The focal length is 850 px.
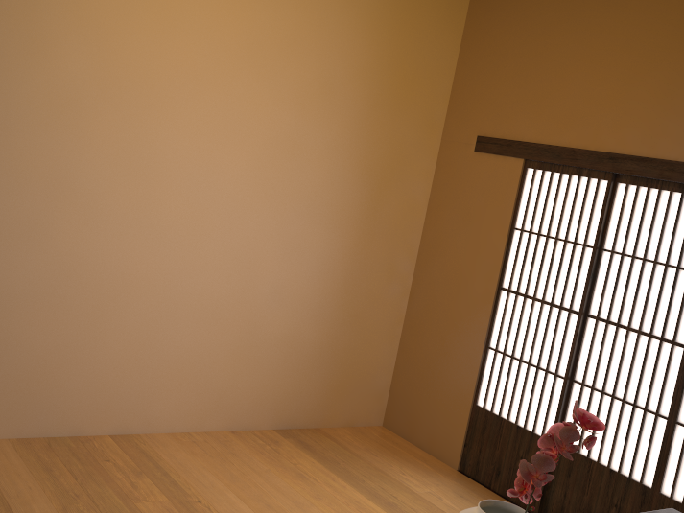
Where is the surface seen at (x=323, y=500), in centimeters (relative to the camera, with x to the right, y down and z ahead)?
(-9, 128, 452)

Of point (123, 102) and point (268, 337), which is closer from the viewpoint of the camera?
point (123, 102)

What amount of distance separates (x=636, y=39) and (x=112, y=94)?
112 inches

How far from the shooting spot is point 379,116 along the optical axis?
18.0 feet

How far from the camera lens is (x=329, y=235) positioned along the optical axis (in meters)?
5.44

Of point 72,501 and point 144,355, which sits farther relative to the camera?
point 144,355

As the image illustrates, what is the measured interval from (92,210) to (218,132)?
2.72ft

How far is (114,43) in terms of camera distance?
14.5ft

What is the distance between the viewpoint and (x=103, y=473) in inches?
171

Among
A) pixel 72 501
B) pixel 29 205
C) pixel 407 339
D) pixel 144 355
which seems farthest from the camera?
pixel 407 339

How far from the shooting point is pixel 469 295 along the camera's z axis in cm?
544

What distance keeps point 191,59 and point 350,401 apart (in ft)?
8.26

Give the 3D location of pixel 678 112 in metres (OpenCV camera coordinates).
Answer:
(1.74, -0.75, 4.33)

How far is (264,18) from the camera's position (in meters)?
4.88

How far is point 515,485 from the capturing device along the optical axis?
1678 millimetres

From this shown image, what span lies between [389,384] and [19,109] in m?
3.06

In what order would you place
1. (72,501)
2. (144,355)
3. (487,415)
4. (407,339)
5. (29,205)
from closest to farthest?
(72,501) → (29,205) → (144,355) → (487,415) → (407,339)

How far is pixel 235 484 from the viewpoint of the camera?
14.8ft

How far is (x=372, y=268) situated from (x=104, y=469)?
7.10ft

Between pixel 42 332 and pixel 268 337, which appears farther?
pixel 268 337

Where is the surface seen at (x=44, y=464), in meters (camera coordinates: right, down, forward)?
(-1.48, 1.03, 4.31)

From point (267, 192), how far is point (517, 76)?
173 cm

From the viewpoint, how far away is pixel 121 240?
15.3ft
